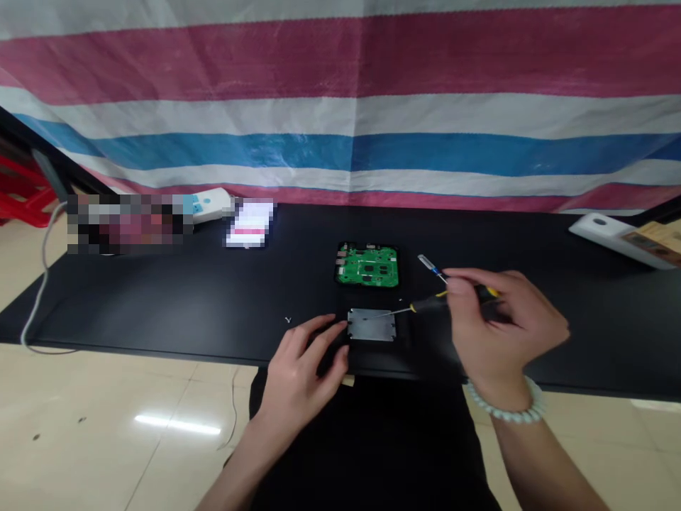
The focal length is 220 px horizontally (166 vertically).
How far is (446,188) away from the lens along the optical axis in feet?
1.370

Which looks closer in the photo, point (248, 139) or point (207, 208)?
point (248, 139)

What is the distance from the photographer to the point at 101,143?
13.65 inches

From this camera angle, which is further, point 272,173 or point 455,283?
point 272,173

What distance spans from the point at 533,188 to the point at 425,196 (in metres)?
0.175

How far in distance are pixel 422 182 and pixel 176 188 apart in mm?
507

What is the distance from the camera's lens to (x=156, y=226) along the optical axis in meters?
0.407

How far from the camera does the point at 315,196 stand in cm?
47.0

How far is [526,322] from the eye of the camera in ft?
0.567

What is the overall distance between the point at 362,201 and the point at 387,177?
0.265ft

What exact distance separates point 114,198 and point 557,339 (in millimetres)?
642

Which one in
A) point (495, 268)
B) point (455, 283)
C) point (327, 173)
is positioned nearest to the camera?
point (455, 283)

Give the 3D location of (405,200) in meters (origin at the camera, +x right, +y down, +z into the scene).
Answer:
(0.131, -0.147, 0.460)

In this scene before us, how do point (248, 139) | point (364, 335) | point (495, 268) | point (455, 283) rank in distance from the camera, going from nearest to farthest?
point (455, 283)
point (364, 335)
point (248, 139)
point (495, 268)

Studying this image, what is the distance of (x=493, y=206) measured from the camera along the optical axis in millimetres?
462

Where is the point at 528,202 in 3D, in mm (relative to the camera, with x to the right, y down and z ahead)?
(360, -134, 451)

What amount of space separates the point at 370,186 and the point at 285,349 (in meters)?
0.387

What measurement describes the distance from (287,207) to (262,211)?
0.187 feet

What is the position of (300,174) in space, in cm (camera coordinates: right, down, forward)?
(-7.5, -20.1, 41.1)

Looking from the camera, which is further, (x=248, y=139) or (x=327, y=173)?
(x=327, y=173)

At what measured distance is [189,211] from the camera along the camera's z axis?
1.426 ft

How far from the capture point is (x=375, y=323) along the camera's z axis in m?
0.312

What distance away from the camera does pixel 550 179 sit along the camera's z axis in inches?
15.44
